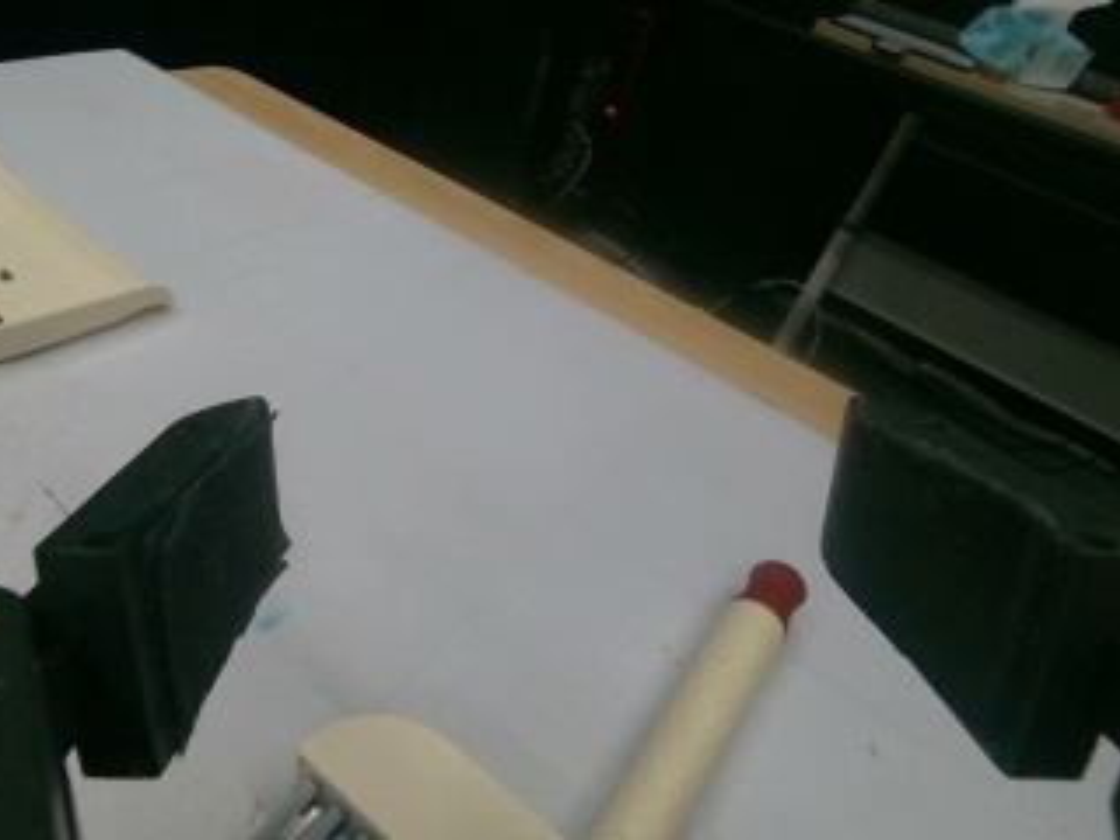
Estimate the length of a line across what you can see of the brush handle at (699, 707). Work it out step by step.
Actual size ≈ 2.0 cm
Opposite edges: (675, 693), (733, 726)
Apparent size = √((733 - 675)² + (726 - 693)²) = 67 px
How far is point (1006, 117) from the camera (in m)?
0.900
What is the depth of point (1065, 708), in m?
0.068
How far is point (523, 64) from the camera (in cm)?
149.7
